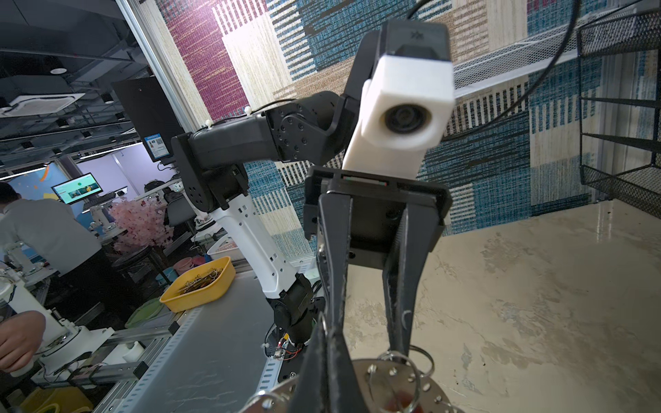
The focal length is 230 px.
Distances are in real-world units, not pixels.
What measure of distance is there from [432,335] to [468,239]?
287mm

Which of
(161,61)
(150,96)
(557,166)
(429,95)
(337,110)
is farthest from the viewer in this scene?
(150,96)

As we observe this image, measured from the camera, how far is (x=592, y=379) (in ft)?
1.01

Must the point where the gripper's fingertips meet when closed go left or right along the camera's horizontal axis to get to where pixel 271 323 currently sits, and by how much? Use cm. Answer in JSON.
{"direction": "left", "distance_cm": 14.4}

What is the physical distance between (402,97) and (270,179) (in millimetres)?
698

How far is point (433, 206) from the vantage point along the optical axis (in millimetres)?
158

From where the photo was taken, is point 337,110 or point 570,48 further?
point 570,48

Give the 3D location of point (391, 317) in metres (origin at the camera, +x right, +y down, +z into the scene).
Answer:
(0.035, 0.059, 0.128)

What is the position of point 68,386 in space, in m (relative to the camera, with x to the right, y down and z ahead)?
(-0.754, 0.500, 0.676)

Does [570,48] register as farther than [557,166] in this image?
No

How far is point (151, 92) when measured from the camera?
733 millimetres

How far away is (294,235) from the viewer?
0.82 meters

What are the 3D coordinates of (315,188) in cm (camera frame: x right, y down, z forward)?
(-0.9, -1.1, 17.9)

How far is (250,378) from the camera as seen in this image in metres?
0.49

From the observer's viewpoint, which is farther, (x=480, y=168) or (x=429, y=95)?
(x=480, y=168)

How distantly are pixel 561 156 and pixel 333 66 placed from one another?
62.2cm

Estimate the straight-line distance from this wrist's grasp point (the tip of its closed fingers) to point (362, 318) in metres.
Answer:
0.47

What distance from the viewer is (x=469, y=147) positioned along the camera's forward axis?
0.62 meters

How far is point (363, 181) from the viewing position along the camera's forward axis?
17.1cm

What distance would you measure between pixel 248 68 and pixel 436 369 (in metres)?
0.76

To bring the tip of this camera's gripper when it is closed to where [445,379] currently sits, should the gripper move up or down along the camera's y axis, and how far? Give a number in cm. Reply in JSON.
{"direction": "down", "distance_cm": 21.1}

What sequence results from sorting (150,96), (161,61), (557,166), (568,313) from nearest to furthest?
1. (568,313)
2. (557,166)
3. (161,61)
4. (150,96)

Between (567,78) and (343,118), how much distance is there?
2.101ft

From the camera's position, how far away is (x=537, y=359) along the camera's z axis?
347 mm

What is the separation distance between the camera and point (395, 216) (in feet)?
0.53

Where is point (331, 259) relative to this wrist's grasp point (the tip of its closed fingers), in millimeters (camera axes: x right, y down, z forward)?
(4, -21, 37)

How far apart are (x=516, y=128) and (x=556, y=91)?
0.329ft
